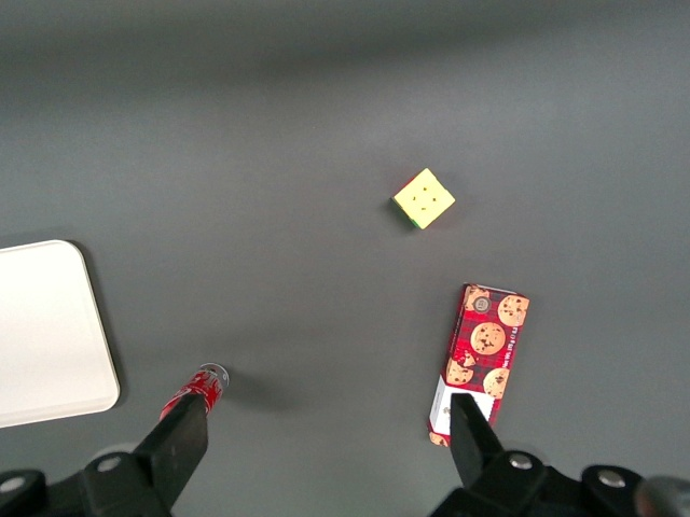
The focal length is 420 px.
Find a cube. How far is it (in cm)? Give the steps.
Pixel: (423, 198)
Endpoints: (406, 214), (440, 184)
Span in the image = sqrt((440 - 406)^2 + (214 - 184)^2) = 45 px
True span ≈ 5.7 cm
Distance from the camera = focal length * true span / span in the image = 420 * 5.7 / 45 = 53.2 cm
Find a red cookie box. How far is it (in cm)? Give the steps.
Pixel: (492, 312)
Endpoints: (445, 360), (507, 376)
Span in the image = sqrt((507 - 445)^2 + (376 - 360)^2) = 64 px
True span ≈ 8.9 cm
Distance from the camera = focal length * true span / span in the image = 420 * 8.9 / 64 = 58.4 cm
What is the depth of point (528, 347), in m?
0.62
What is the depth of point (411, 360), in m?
0.62
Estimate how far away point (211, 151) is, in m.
0.57
